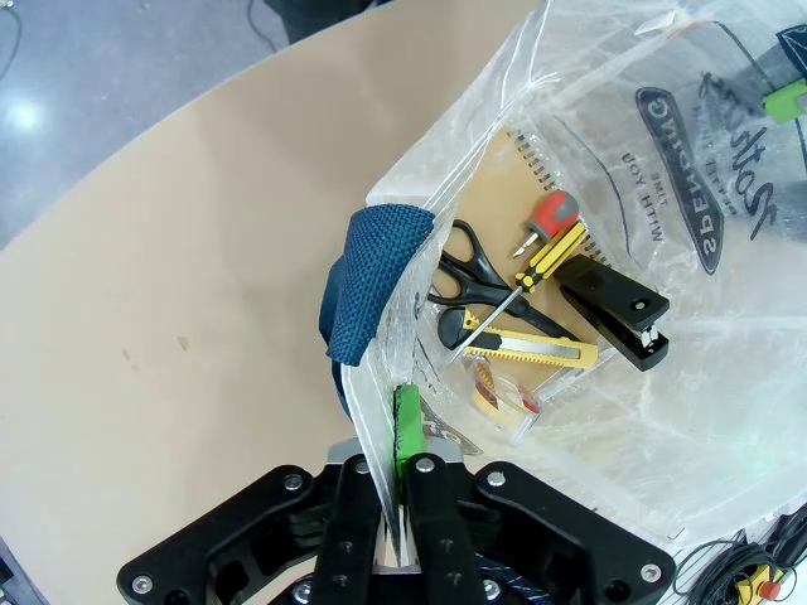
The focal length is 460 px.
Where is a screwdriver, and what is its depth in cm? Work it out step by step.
Pixel: (556, 213)
Opposite edges: (533, 213), (552, 239)
Span in pixels = sqrt((552 - 533)^2 + (239 - 213)^2) = 32 px
Real span: about 2.4 cm
Depth = focal length * real span / span in pixels = 460 * 2.4 / 32 = 34.5 cm
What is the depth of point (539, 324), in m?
0.344
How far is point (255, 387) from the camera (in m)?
0.381
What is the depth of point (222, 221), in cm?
37.9
